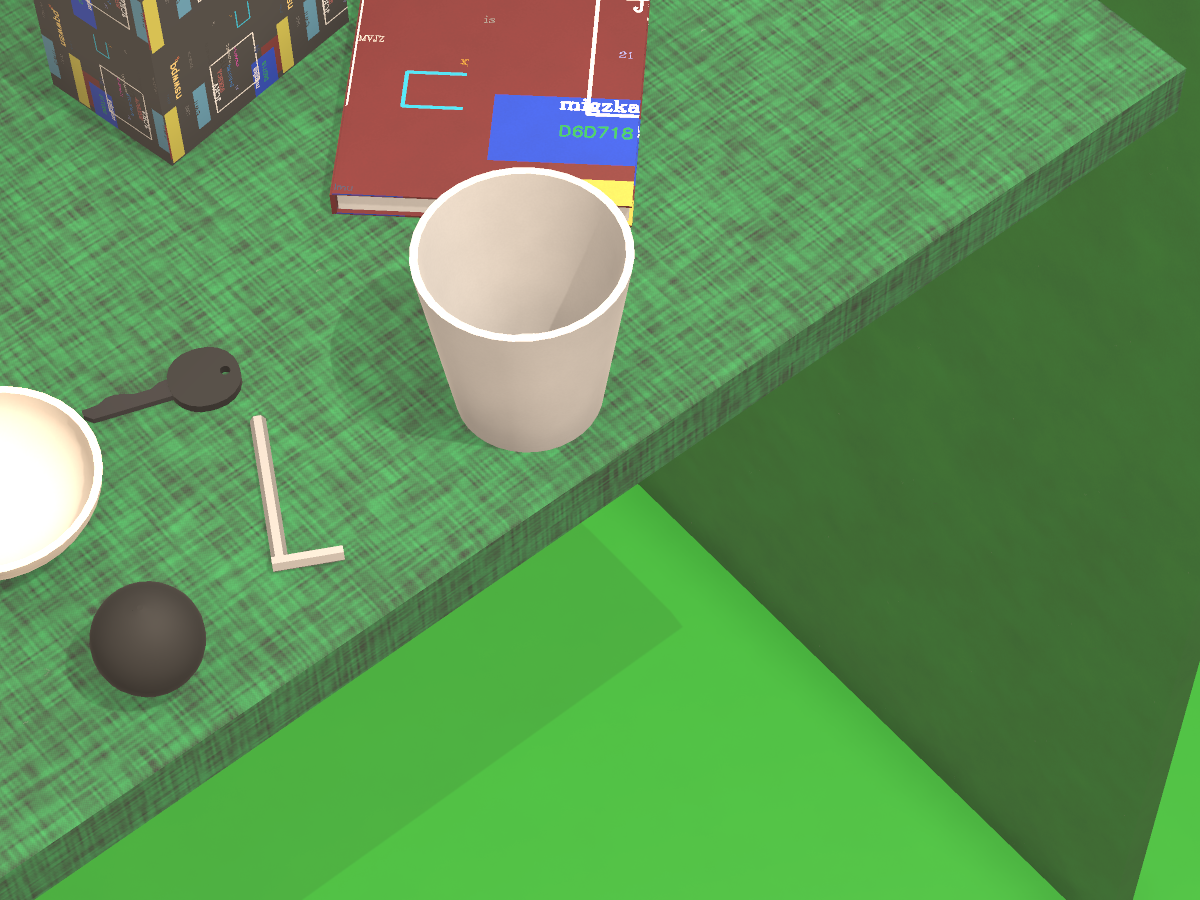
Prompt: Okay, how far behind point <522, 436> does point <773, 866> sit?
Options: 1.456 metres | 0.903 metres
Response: 0.903 metres

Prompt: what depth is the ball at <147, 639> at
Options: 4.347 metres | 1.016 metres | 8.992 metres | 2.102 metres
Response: 1.016 metres

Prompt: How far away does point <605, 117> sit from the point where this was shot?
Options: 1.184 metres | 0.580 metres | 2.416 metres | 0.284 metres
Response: 1.184 metres

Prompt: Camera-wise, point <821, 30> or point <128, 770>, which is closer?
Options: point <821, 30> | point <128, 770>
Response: point <128, 770>

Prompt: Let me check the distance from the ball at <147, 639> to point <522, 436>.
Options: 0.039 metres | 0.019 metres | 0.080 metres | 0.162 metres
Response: 0.162 metres

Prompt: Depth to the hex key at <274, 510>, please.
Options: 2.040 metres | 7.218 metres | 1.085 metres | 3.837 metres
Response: 1.085 metres

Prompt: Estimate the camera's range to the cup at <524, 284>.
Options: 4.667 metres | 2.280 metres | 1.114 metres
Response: 1.114 metres

